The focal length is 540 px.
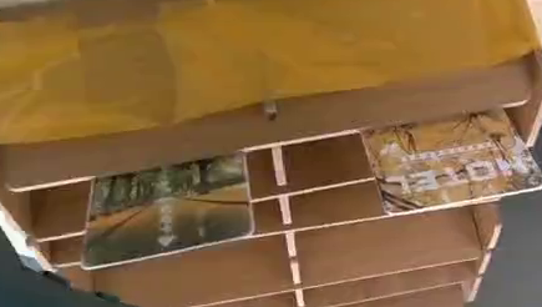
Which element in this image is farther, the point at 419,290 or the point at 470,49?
the point at 419,290

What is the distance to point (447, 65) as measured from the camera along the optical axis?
207 millimetres

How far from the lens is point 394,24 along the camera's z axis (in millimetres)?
217

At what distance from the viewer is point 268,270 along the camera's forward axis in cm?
28.7

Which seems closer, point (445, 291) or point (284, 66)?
point (284, 66)

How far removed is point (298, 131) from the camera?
0.666 feet

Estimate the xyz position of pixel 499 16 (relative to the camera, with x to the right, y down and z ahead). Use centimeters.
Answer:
(9.1, -5.5, 21.3)

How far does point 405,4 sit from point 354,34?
2.6cm

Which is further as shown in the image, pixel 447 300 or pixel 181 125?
pixel 447 300

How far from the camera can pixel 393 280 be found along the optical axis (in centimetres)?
29.7

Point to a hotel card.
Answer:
(451, 159)

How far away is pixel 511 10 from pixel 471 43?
0.023 meters

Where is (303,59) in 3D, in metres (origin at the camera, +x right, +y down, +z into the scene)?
(0.013, -0.036, 0.214)

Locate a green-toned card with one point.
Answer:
(168, 210)

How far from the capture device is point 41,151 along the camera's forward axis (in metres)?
0.211

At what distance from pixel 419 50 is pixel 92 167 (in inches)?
5.15

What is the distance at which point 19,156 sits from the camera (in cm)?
21.1

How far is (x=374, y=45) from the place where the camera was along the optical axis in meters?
0.214

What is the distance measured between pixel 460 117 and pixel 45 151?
0.155 m
